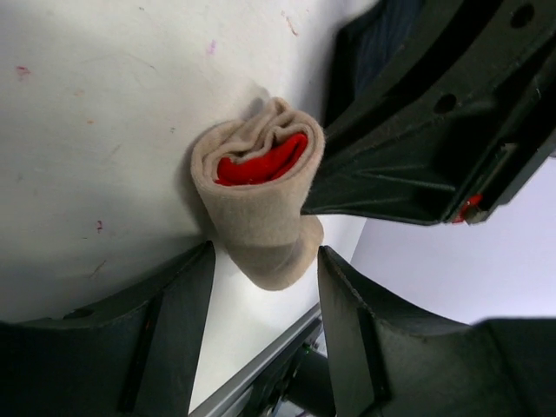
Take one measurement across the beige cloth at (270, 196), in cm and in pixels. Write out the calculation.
Physical size ≈ 4.1 cm
Edges: (214, 225), (314, 175)
Size in the image = √((314 − 214)² + (225 − 175)²) = 112 px
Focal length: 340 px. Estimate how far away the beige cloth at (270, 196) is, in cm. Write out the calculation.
Depth = focal length × physical size ÷ size in the image = 340 × 4.1 ÷ 112 = 12.4 cm
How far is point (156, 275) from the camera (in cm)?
10.3
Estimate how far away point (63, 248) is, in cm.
8.8
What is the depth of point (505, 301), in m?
0.554
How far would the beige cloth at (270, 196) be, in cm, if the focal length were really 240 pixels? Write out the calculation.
Depth = focal length × physical size ÷ size in the image = 240 × 4.1 ÷ 112 = 8.8 cm
